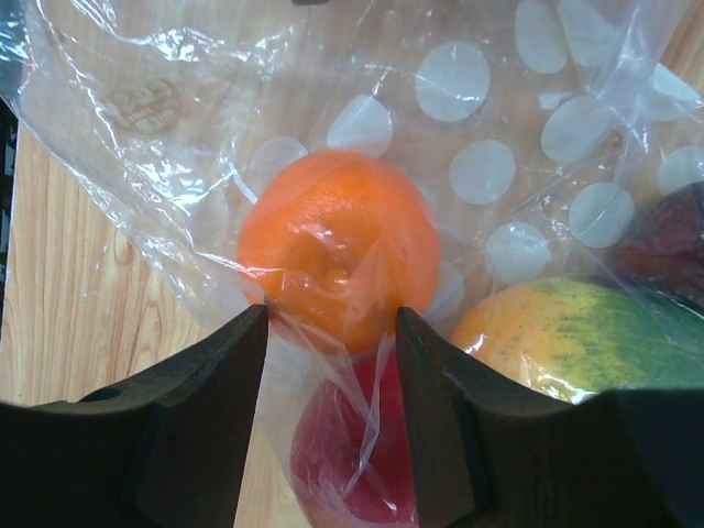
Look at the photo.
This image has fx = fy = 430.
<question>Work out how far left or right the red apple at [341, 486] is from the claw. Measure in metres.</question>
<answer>0.004 m to the right</answer>
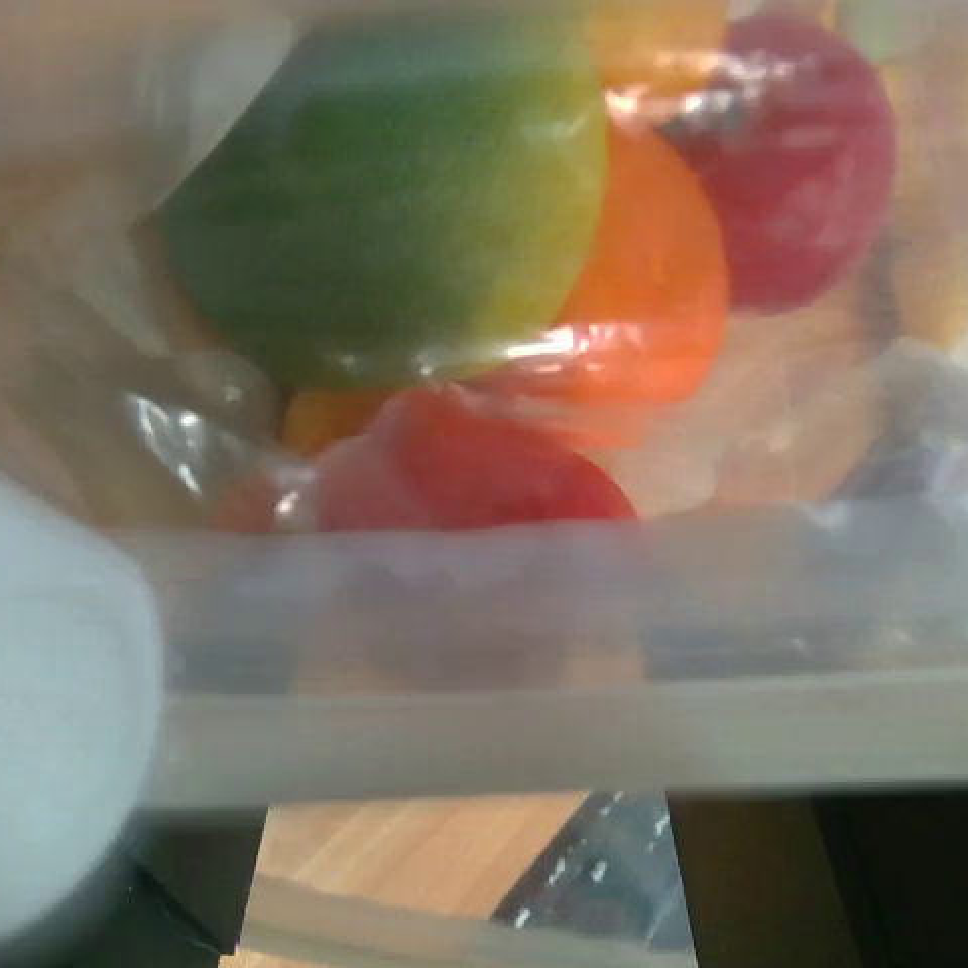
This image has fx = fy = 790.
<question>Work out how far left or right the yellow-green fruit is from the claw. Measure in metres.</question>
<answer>0.013 m to the left</answer>
